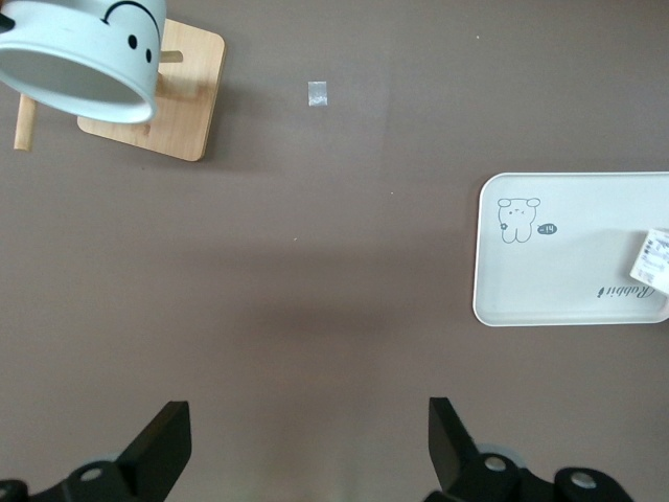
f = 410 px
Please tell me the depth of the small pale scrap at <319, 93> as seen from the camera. Around 52.1 cm
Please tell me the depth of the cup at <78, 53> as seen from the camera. Around 23.5 cm
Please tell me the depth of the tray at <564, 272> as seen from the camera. Around 57.7 cm
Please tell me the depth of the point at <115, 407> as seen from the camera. Around 60.2 cm
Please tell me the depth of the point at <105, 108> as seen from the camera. Around 31.4 cm
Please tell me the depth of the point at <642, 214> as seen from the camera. Around 56.3 cm
